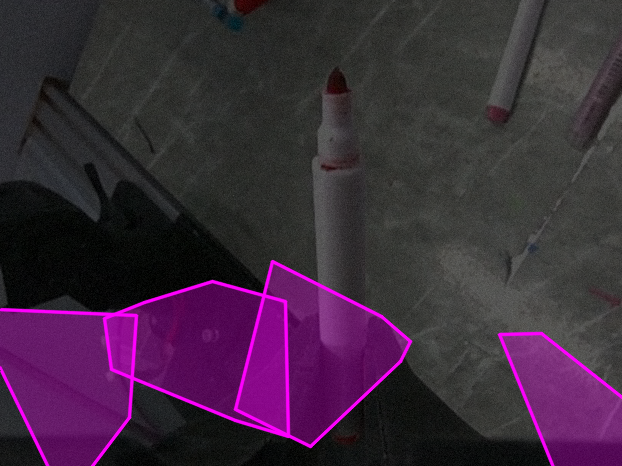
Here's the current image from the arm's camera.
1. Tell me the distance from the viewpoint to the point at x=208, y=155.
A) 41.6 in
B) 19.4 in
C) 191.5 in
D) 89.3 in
B
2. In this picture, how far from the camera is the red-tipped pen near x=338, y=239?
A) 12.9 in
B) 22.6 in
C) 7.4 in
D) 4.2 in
D
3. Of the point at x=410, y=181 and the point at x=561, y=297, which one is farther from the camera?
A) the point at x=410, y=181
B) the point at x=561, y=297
A
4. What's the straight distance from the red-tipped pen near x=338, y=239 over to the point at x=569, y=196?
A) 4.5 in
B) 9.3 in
B
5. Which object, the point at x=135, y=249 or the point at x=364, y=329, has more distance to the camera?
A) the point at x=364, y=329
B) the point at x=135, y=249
B
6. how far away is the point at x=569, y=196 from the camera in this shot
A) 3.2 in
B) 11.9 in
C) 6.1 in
B
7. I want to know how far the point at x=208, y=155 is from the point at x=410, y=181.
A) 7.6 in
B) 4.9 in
A
